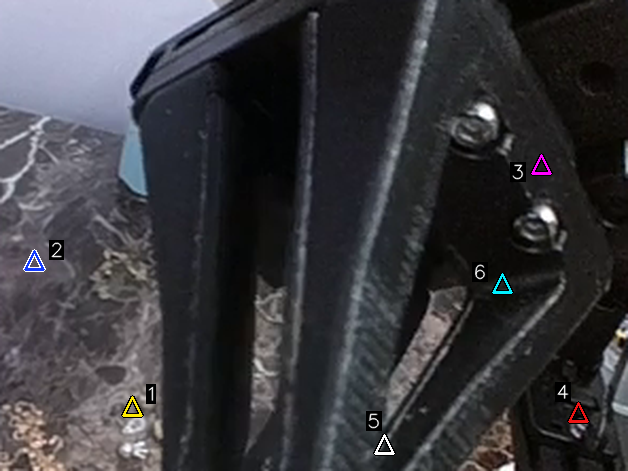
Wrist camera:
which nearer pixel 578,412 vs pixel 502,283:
Pixel 502,283.
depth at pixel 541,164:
111 millimeters.
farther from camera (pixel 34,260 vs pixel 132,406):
Pixel 34,260.
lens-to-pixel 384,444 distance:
94 millimeters.
